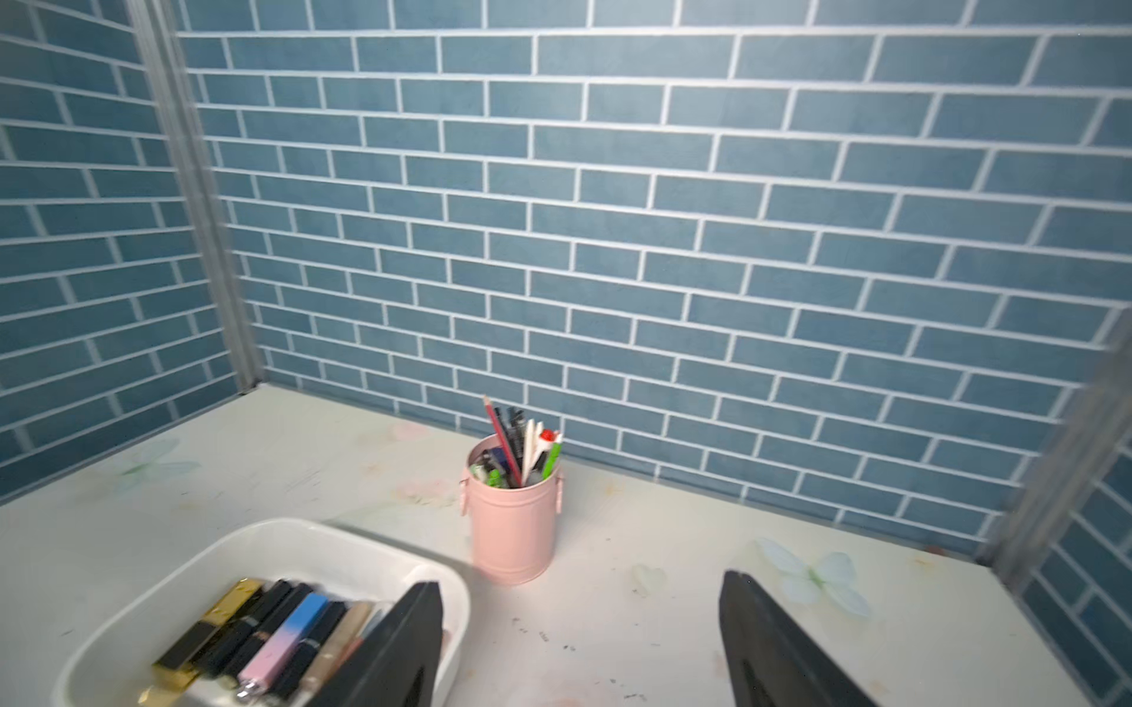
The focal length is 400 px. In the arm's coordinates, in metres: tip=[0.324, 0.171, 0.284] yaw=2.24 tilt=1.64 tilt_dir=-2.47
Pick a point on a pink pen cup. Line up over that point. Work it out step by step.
Pink pen cup: pixel (513, 514)
Going straight down, the gripper lands: below the picture
Gap right in the picture ≈ -0.049 m
Gap up in the picture ≈ 0.240 m
Picture right, in the arm's axes = (cos(yaw), sin(yaw)) = (cos(2.24), sin(2.24)) = (-0.620, 0.784)
Picture up, in the arm's axes = (-sin(yaw), cos(yaw)) = (-0.784, -0.620)
Move = gap right × picture right + gap up × picture up = -0.049 × (-0.620, 0.784) + 0.240 × (-0.784, -0.620) = (-0.158, -0.187) m
Target = tip + move = (0.324, 0.171) + (-0.158, -0.187) = (0.166, -0.016) m
Length of the move = √((-0.158)² + (-0.187)²) = 0.245 m
Lined up before the move (within 0.02 m)? 0.245 ≥ 0.02, so no
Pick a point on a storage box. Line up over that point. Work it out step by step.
Storage box: pixel (292, 548)
Going straight down, the gripper lands: below the picture
Gap right in the picture ≈ -0.271 m
Gap up in the picture ≈ 0.234 m
Picture right, in the arm's axes = (cos(yaw), sin(yaw)) = (cos(2.24), sin(2.24)) = (-0.620, 0.784)
Picture up, in the arm's axes = (-sin(yaw), cos(yaw)) = (-0.784, -0.620)
Move = gap right × picture right + gap up × picture up = -0.271 × (-0.620, 0.784) + 0.234 × (-0.784, -0.620) = (-0.015, -0.358) m
Target = tip + move = (0.324, 0.171) + (-0.015, -0.358) = (0.309, -0.187) m
Length of the move = √((-0.015)² + (-0.358)²) = 0.358 m
Lined up before the move (within 0.02 m)? 0.358 ≥ 0.02, so no
